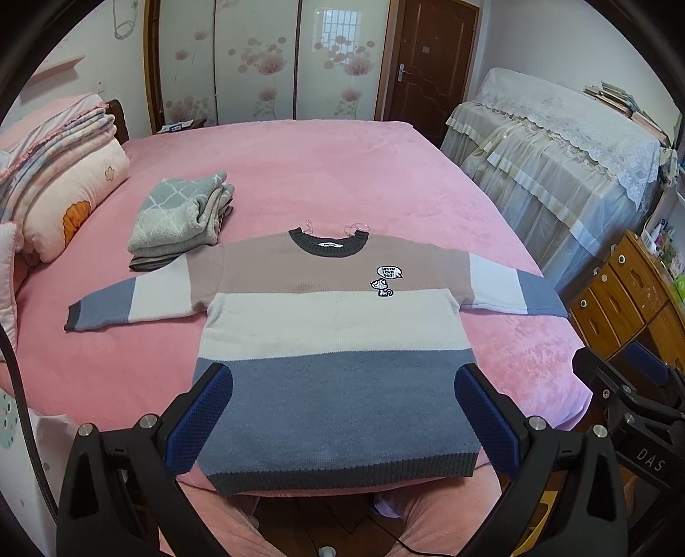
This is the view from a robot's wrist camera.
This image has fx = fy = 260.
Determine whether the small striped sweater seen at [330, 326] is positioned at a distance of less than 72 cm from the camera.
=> Yep.
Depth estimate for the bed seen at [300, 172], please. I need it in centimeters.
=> Roughly 81.0 cm from the viewpoint.
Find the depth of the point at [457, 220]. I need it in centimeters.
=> The point at [457, 220] sits about 66.4 cm away.
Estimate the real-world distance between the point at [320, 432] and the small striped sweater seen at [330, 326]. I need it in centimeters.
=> They're about 16.9 cm apart.
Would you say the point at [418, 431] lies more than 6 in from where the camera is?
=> Yep.
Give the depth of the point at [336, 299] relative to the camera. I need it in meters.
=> 0.456 m, roughly.
